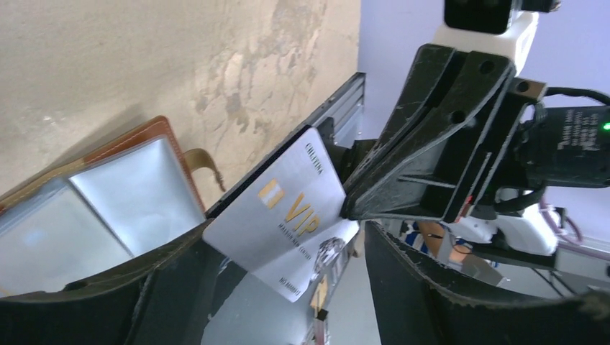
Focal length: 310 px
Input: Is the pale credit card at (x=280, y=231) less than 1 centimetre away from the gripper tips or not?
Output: No
